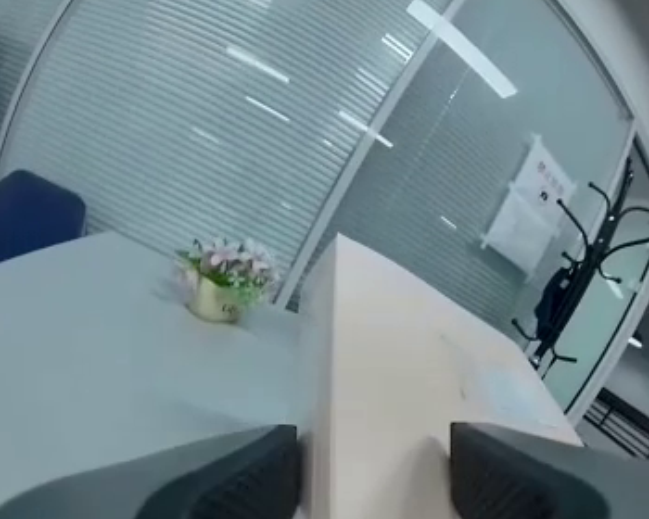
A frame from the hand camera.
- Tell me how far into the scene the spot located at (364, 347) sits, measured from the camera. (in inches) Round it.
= 4
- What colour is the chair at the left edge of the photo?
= The chair is dark blue.
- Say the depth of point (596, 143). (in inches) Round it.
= 34
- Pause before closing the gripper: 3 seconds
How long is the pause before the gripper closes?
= The pause is 3 seconds.
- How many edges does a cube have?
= A cube has 12 edges.
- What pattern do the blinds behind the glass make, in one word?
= Stripes
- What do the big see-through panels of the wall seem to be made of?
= They seem to be made of glass.
